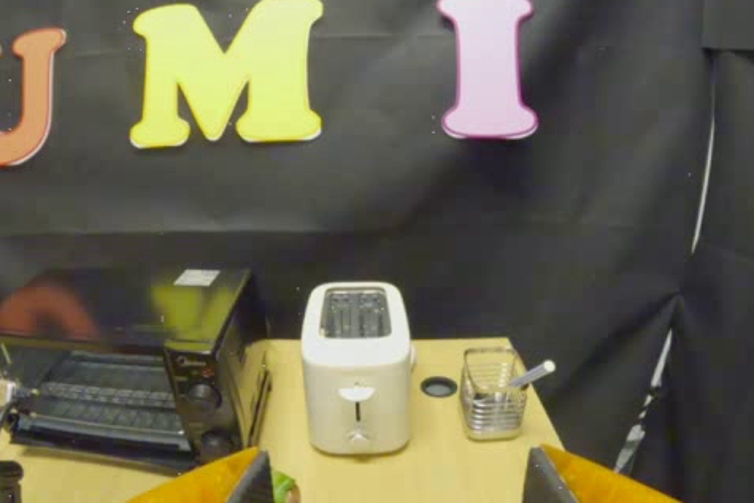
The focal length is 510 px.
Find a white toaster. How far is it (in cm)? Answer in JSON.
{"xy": [354, 322], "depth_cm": 60.5}
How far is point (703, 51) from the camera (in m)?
0.78
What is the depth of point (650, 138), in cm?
86.0
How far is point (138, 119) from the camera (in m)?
0.84
